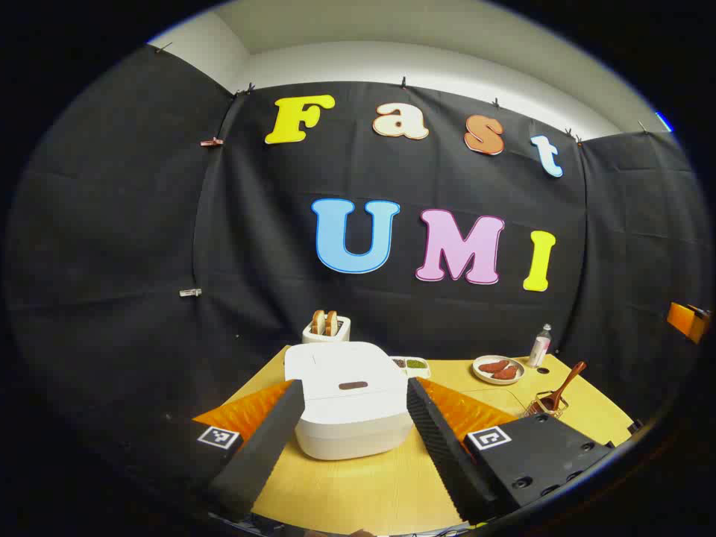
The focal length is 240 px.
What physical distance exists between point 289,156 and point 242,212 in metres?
0.328

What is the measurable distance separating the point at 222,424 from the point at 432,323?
0.900m

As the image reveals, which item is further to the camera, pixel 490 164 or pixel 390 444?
pixel 490 164

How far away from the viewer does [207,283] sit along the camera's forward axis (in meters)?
0.844

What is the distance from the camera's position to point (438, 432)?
73mm

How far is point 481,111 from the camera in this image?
0.804 metres

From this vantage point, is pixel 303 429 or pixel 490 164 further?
pixel 490 164

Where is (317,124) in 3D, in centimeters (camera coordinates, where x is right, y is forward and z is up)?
(-17.1, 85.3, 71.3)

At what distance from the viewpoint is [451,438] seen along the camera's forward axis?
2.55 inches

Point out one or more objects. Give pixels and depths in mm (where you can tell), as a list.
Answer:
- white rice cooker [351, 398]: 321 mm
- yellow table [351, 488]

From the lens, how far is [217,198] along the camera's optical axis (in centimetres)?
84.8

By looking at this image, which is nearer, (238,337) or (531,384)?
(531,384)

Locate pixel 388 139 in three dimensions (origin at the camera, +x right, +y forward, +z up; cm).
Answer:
(13.1, 84.6, 60.3)

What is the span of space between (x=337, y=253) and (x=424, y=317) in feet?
1.438

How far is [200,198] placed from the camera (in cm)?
80.8

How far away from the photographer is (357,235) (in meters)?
0.883

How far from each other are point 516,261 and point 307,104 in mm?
1216

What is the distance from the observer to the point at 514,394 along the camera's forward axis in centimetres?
53.3
